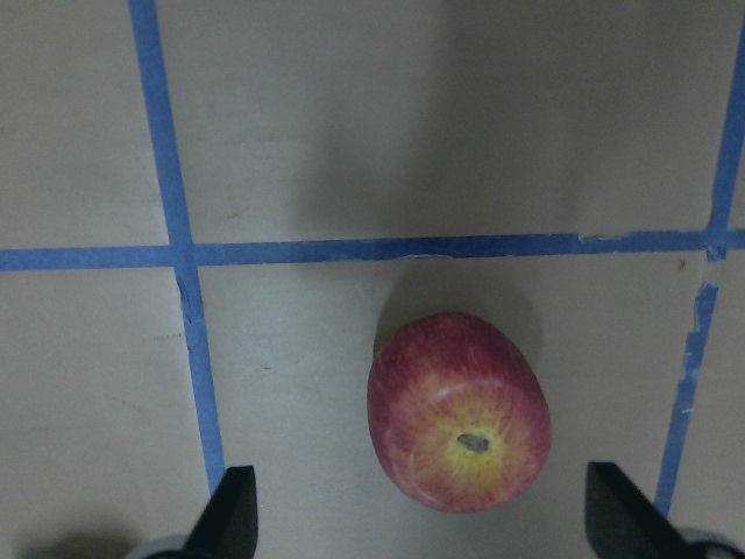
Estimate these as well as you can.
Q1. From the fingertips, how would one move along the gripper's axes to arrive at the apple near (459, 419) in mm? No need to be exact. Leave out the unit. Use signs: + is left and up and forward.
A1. (-18, 2, 40)

